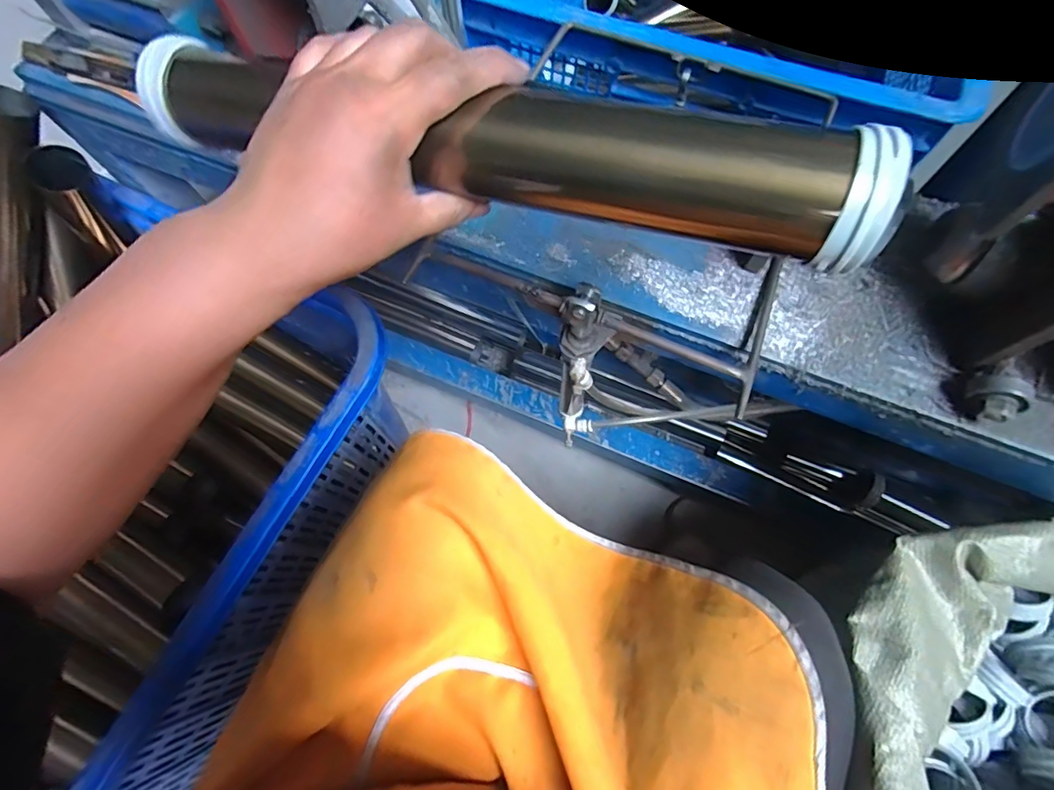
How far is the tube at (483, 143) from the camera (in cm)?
26.3
